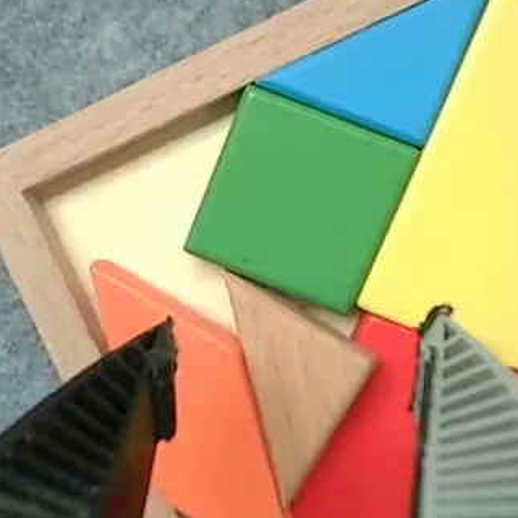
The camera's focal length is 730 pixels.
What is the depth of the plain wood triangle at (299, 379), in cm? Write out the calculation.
Real size ≈ 2.4 cm
Opposite edges: (254, 391), (371, 361)
Size in pixels = √((371 − 254)² + (391 − 361)²) = 121 px
Depth = focal length × real size ÷ size in pixels = 730 × 2.4 ÷ 121 = 14.5 cm
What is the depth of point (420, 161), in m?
0.138
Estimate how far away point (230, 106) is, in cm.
14.7
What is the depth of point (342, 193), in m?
0.139
